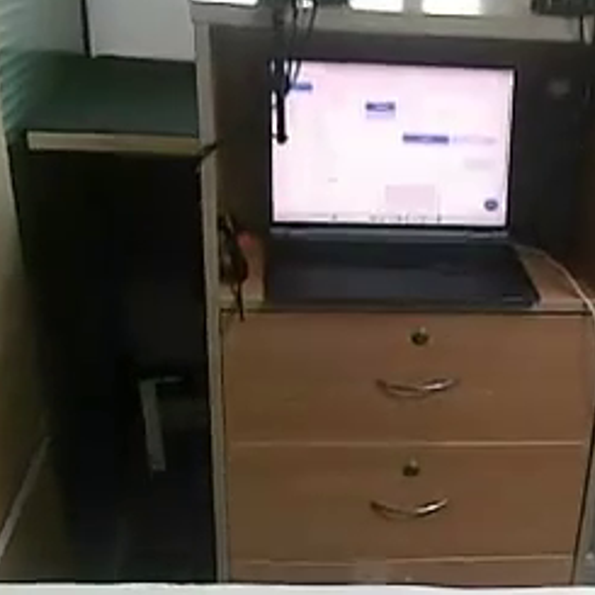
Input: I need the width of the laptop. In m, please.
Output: Approximately 0.40 m
